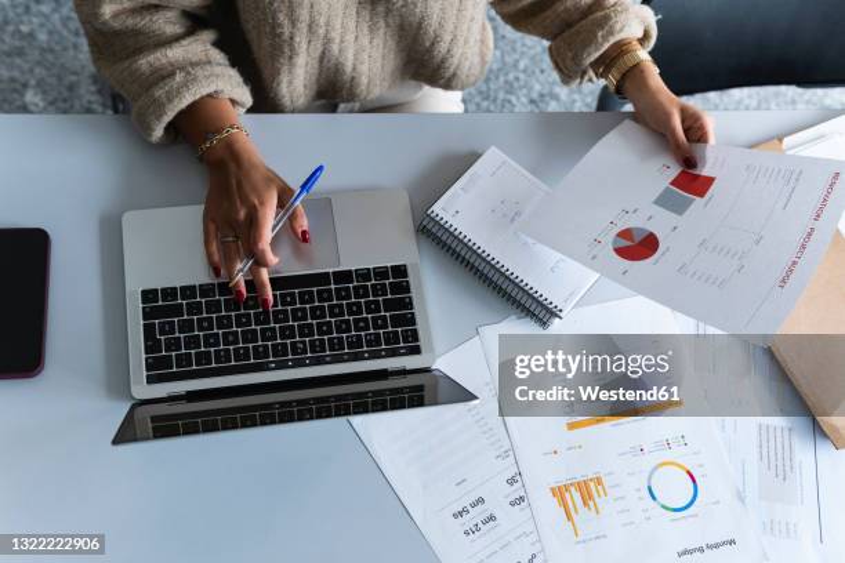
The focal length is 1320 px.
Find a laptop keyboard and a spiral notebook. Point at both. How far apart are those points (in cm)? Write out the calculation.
Laptop keyboard: pixel (279, 330), depth ≈ 130.7 cm
Spiral notebook: pixel (501, 243), depth ≈ 137.2 cm
Difference across the image ≈ 24.1 cm
Depth difference = 137.2 − 130.7 = 6.5 cm
Straight-line distance = √(difference across the image² + depth difference²) = √(24.1² + 6.5²) = 25.0 cm
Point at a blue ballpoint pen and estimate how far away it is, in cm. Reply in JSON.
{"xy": [282, 218], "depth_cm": 132.6}
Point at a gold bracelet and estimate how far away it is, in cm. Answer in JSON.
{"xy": [626, 66], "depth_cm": 144.6}
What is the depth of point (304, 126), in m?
1.42
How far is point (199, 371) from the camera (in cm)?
128.7
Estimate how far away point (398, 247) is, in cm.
136.2
